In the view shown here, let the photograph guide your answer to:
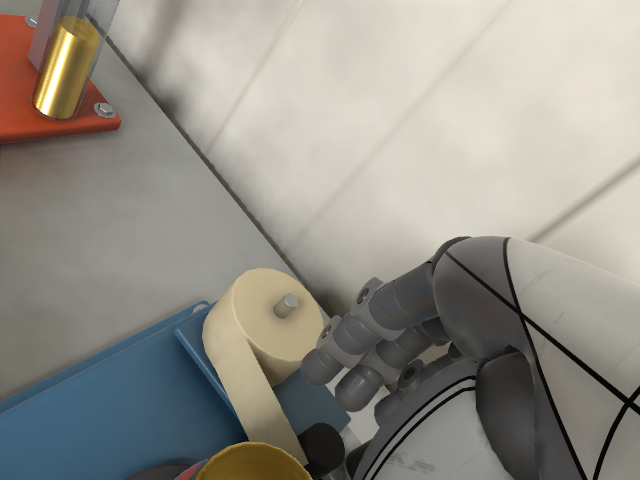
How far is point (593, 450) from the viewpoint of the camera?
6.2 centimetres

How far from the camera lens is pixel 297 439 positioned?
25.7 centimetres

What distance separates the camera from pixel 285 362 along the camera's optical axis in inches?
11.18

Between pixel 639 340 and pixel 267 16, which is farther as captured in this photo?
pixel 267 16

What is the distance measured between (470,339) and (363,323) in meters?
0.082

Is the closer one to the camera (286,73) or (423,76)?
(423,76)

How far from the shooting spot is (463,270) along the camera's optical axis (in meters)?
0.115

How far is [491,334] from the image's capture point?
3.68 inches

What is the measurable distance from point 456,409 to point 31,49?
51.6 centimetres

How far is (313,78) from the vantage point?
0.493 meters

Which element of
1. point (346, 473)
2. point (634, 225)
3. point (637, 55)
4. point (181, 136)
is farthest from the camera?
point (181, 136)

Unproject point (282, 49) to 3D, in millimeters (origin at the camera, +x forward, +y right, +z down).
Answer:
(503, -37, -187)

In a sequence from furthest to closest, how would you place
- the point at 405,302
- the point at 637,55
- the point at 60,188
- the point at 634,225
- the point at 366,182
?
the point at 366,182
the point at 60,188
the point at 634,225
the point at 637,55
the point at 405,302

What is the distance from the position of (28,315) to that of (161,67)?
357 millimetres

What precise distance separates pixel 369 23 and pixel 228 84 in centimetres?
17.7

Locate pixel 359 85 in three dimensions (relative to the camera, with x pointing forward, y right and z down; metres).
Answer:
(0.468, 0.036, -0.141)

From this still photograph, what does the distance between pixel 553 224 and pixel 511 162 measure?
2.35 inches

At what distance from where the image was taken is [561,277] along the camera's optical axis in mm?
91

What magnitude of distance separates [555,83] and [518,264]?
0.334m

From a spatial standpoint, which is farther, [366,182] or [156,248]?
[366,182]

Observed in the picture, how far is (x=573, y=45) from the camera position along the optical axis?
369 millimetres

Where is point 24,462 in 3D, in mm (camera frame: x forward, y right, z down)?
(234, -135, 101)

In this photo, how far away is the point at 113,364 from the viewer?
11.26 inches
